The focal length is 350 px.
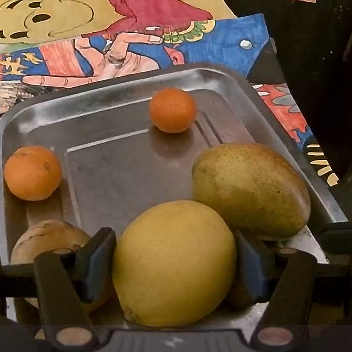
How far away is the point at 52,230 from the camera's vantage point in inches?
6.04

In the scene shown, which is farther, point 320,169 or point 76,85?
point 76,85

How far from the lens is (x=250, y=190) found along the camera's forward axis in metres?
0.165

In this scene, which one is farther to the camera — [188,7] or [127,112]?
[188,7]

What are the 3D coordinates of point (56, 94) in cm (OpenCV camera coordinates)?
(-9.5, -6.4, 25.6)

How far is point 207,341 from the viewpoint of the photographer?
5.9 cm

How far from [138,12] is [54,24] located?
0.106 m

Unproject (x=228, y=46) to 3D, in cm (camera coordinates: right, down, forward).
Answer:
(4.9, -11.9, 29.7)

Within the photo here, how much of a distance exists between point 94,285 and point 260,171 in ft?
0.317

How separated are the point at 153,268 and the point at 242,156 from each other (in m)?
0.074

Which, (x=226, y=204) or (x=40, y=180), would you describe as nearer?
(x=226, y=204)

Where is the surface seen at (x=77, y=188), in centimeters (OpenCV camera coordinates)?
(-6.4, 0.8, 21.6)

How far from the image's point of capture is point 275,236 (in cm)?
17.9

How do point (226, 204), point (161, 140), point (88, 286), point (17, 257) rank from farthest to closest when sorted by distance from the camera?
point (161, 140) → point (226, 204) → point (17, 257) → point (88, 286)

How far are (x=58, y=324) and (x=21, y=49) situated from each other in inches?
11.64

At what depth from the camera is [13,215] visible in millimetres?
192

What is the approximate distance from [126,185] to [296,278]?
0.146 metres

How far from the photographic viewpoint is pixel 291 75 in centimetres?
91.2

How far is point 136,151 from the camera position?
23.8 centimetres

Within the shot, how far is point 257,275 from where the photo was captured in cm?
11.3

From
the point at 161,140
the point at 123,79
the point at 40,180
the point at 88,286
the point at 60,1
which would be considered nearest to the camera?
the point at 88,286

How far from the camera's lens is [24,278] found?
0.302 ft

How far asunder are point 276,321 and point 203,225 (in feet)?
0.239
